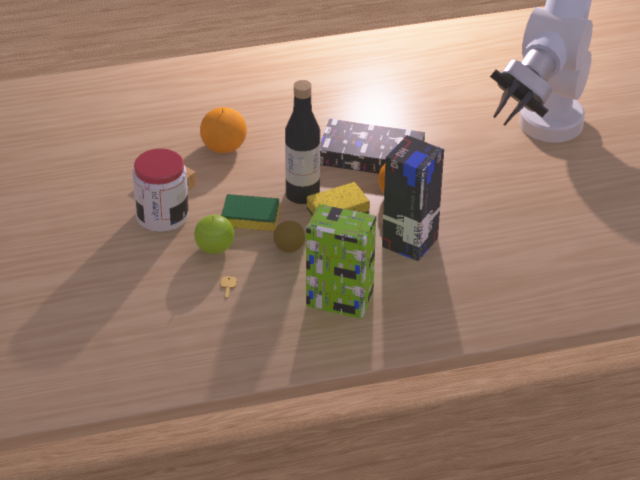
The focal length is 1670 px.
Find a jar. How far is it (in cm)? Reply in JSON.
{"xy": [160, 190], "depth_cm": 276.4}
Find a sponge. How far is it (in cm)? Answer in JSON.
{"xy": [251, 212], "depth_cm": 283.1}
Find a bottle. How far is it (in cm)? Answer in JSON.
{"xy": [302, 147], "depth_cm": 280.7}
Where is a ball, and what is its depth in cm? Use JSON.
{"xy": [289, 236], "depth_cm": 275.6}
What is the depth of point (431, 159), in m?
2.67
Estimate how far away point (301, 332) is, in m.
2.65
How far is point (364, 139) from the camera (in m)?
2.97
